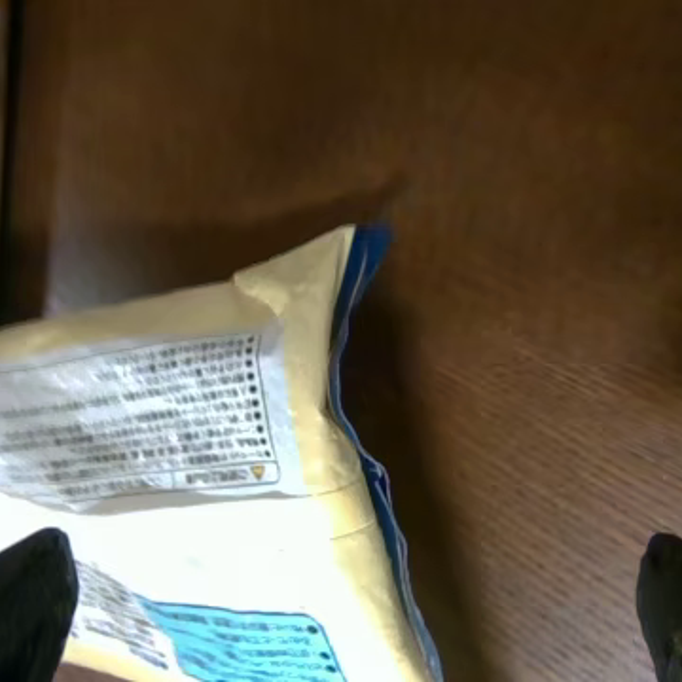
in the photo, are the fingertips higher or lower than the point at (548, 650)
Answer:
Higher
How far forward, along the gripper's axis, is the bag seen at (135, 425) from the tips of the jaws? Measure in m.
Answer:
0.054 meters
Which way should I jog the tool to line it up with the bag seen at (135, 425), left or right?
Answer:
Left
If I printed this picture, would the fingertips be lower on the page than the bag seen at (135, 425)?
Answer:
Yes
